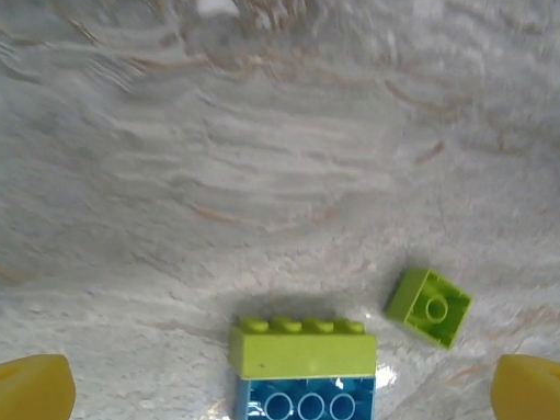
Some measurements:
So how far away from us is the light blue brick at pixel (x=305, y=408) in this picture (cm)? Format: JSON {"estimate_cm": 20}
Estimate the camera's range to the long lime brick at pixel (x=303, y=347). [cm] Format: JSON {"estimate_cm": 19}
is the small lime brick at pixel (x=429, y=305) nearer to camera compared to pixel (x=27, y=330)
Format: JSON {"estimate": false}
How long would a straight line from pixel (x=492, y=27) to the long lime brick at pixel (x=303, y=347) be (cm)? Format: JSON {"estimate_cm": 24}
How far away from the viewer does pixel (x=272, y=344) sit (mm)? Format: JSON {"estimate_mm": 185}
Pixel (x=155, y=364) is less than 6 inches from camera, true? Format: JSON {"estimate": false}
